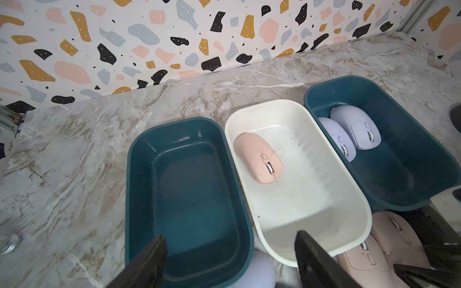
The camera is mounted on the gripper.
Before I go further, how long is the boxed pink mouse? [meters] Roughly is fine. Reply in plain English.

Probably 0.11 m.

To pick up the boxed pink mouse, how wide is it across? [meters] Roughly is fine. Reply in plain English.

Close to 0.06 m.

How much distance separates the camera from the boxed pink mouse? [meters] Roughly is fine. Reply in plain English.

It's about 0.29 m away.

